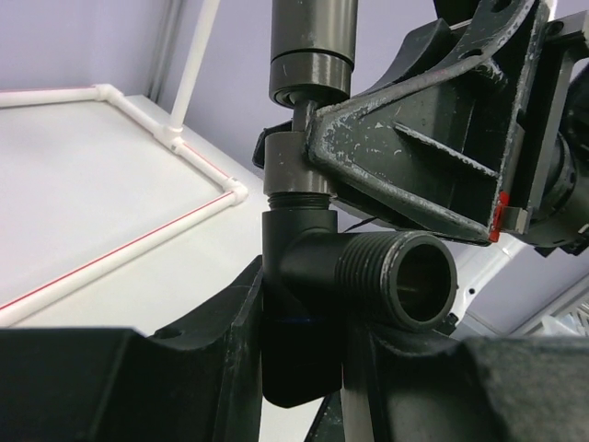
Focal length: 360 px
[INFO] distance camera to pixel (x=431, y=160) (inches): 5
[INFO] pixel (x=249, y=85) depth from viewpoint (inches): 32
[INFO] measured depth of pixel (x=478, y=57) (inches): 5
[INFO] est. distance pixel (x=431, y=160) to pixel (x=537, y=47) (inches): 3
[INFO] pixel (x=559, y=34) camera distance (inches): 6
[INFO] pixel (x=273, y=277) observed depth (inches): 4
